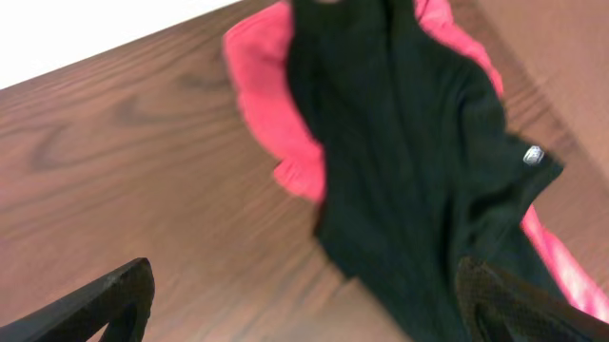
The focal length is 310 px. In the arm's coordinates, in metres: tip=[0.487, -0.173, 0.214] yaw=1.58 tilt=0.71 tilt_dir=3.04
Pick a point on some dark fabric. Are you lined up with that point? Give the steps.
Dark fabric: at (434, 185)
Where the gripper would land if it went straight down: (281, 265)
Offset right in the picture ≈ 0.165 m
Offset up in the picture ≈ 0.083 m
Picture right, in the arm's axes = (cos(yaw), sin(yaw)) = (cos(1.58), sin(1.58)) = (-0.009, 1.000)
Picture up, in the arm's axes = (-sin(yaw), cos(yaw)) = (-1.000, -0.009)
Move = offset right × picture right + offset up × picture up = 0.165 × (-0.009, 1.000) + 0.083 × (-1.000, -0.009) = (-0.084, 0.164) m
New position = tip + move = (0.487, -0.173) + (-0.084, 0.164) = (0.403, -0.009) m
Distance to move = √((-0.084)² + 0.164²) = 0.184 m
Lined up (within 0.02 m)? 0.184 ≥ 0.02, so no
